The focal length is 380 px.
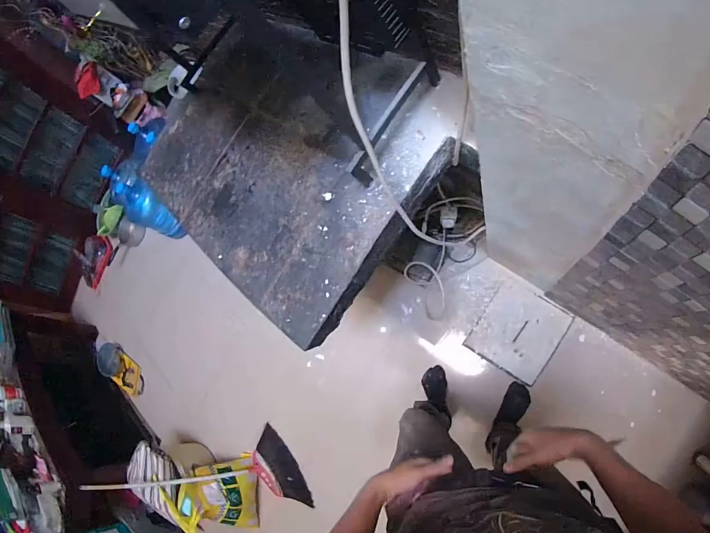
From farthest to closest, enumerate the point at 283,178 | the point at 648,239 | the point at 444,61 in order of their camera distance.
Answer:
the point at 283,178 → the point at 444,61 → the point at 648,239

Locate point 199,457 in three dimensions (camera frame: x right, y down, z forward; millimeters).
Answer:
(-743, 844, 1432)

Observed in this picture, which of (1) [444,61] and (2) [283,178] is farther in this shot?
(2) [283,178]

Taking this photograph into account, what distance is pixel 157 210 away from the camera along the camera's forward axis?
5.531 feet

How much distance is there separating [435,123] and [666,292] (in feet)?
1.729

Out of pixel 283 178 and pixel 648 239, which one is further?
pixel 283 178

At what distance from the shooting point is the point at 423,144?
0.632m

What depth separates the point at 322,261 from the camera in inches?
26.72

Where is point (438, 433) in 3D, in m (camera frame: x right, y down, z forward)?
(0.172, 0.376, 0.766)

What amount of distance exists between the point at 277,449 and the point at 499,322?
105.7 cm

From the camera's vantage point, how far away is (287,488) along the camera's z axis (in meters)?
1.378

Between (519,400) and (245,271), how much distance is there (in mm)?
1008

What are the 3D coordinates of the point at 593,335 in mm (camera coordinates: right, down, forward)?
(845, 261, 1133)

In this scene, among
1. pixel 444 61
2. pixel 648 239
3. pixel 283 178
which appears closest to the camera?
pixel 648 239

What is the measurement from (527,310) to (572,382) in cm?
32.5

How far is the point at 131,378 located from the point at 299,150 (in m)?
1.889

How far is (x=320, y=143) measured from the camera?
0.720 metres

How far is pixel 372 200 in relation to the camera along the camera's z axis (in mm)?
661

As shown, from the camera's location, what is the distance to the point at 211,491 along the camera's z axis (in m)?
1.247

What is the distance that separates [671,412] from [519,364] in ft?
2.121

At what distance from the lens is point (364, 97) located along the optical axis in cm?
70.0

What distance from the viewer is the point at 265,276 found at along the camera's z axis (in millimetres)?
723
